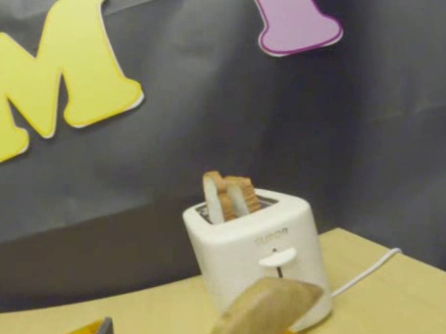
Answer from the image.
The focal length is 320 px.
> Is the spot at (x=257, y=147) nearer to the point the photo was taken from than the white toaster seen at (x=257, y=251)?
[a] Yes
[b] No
b
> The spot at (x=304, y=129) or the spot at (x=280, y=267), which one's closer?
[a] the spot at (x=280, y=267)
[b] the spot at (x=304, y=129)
a
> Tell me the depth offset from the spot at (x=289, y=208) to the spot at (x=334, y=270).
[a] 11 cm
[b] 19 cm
a
